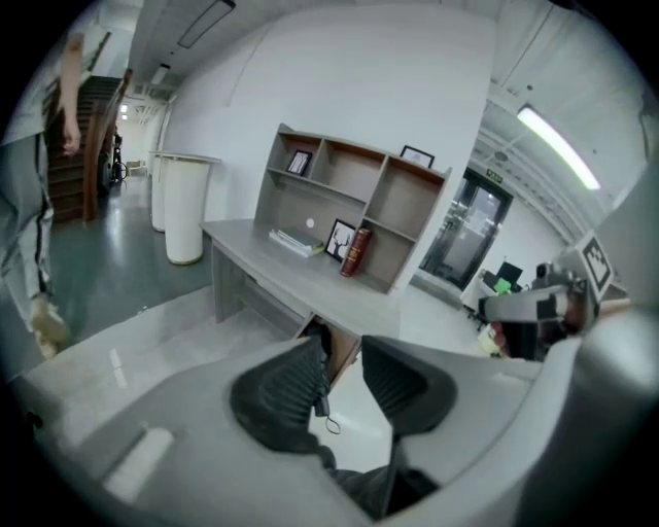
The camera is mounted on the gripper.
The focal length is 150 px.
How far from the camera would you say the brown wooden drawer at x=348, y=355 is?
0.468 m.

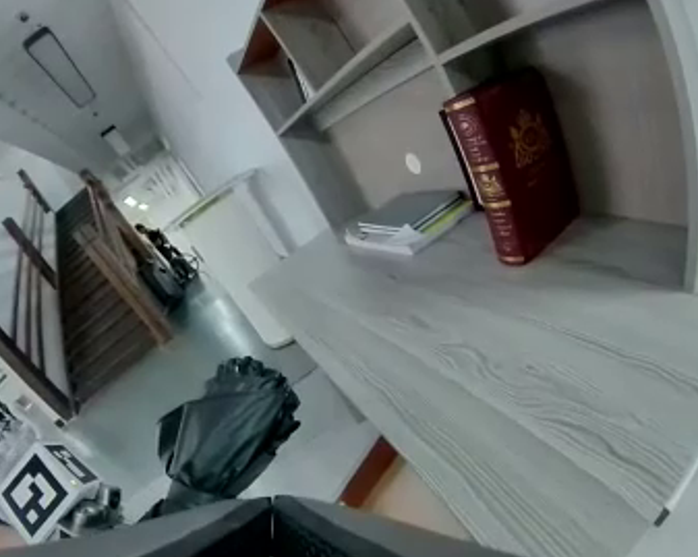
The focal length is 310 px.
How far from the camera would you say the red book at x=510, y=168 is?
0.379 m.

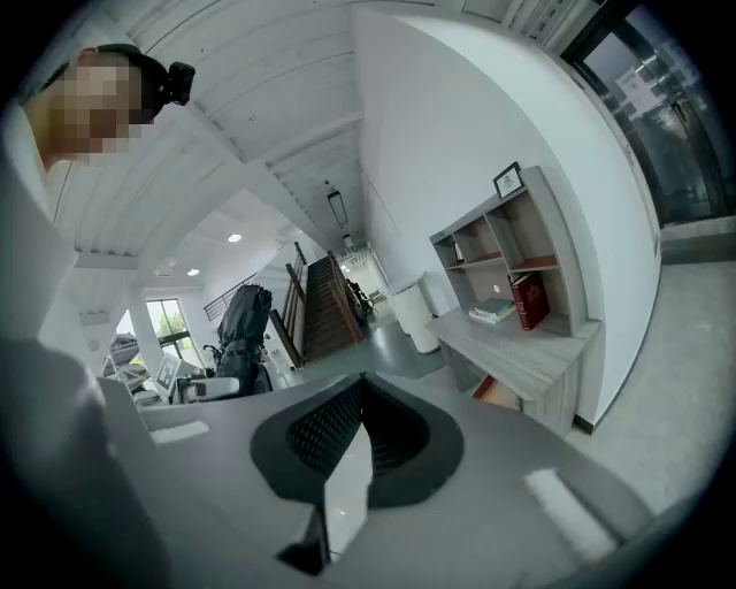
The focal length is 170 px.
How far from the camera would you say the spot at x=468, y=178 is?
0.744 m.

